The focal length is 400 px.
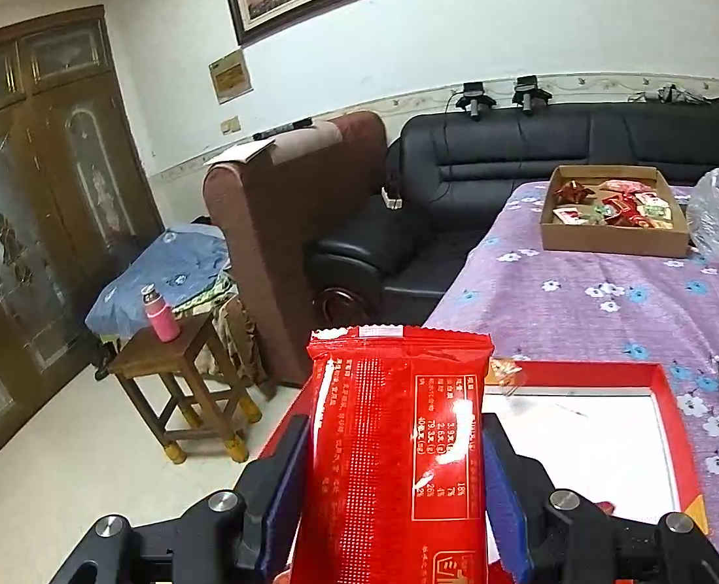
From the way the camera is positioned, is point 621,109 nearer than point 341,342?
No

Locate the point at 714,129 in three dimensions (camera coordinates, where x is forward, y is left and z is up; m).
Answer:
(0.995, -1.323, 0.663)

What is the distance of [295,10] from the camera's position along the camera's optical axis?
1.755m

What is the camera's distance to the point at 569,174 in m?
0.660

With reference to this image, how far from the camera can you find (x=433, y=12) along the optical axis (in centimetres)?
150.8

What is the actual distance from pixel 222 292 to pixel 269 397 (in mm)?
465

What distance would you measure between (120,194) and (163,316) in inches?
84.58

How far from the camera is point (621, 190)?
563 millimetres

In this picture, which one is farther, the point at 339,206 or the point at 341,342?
the point at 339,206

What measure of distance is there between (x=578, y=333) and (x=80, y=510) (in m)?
1.859

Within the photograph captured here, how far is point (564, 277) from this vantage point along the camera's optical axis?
404mm

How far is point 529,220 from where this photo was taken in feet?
1.855

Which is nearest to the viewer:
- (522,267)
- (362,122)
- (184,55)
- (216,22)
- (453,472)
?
(453,472)

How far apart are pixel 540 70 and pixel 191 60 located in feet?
7.008

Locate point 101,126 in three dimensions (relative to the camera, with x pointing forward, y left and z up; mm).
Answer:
(2457, 2000, 1293)

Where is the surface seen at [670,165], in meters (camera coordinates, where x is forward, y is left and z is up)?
(1.121, -1.141, 0.502)

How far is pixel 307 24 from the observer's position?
1784mm

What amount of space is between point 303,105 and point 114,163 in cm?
168.7

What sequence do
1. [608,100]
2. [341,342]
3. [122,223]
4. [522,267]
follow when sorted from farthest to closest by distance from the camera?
1. [122,223]
2. [608,100]
3. [522,267]
4. [341,342]

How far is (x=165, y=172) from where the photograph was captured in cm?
282.0

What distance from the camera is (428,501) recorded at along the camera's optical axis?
91 millimetres

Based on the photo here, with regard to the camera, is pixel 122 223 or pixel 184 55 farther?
pixel 122 223

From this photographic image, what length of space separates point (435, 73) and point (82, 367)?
2894mm
